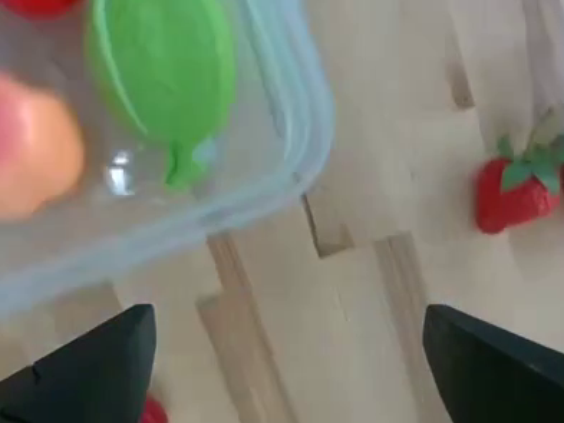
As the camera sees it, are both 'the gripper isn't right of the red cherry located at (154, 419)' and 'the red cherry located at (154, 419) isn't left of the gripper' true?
no
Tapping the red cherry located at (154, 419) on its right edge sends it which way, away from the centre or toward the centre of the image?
away from the centre
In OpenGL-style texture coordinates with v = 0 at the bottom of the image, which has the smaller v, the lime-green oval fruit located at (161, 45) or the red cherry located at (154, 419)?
the red cherry
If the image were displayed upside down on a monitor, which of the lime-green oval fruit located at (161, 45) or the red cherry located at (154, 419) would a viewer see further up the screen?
the red cherry
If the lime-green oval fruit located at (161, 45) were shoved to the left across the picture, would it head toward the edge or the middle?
the edge
